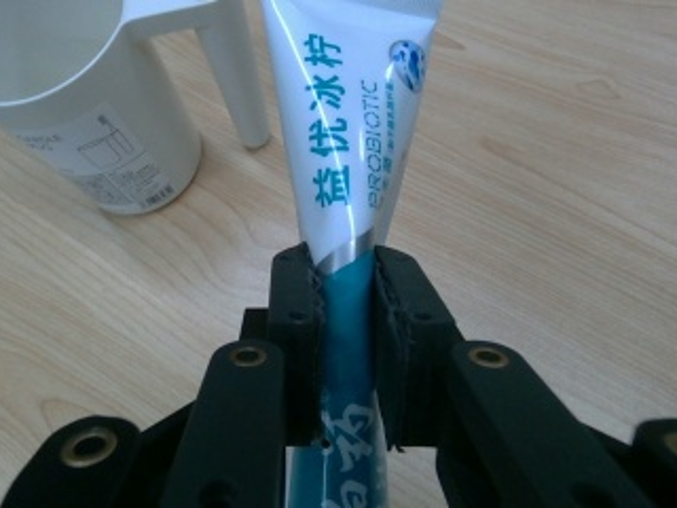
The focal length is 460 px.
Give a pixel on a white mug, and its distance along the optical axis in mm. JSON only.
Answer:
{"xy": [68, 100], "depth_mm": 151}

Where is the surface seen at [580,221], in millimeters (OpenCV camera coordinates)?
(114, -16, 227)

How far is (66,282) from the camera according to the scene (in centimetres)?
22.9

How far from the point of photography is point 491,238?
226mm

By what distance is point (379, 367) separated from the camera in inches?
3.55

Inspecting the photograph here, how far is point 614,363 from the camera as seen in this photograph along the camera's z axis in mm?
204

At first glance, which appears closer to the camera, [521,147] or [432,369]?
[432,369]

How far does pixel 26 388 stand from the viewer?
0.210 meters

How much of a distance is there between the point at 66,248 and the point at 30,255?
0.021 m

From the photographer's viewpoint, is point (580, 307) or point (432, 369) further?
point (580, 307)

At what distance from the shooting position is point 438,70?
10.42 inches

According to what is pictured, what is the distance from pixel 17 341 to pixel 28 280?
33 millimetres

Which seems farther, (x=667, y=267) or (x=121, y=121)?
(x=667, y=267)

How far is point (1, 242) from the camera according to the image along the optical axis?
24.2 cm

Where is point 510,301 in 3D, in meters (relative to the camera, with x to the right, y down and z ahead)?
(0.077, 0.022, 0.215)

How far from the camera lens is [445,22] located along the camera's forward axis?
27.7 cm

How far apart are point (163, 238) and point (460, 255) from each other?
15.0 centimetres

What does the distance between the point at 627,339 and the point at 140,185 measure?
0.228 meters
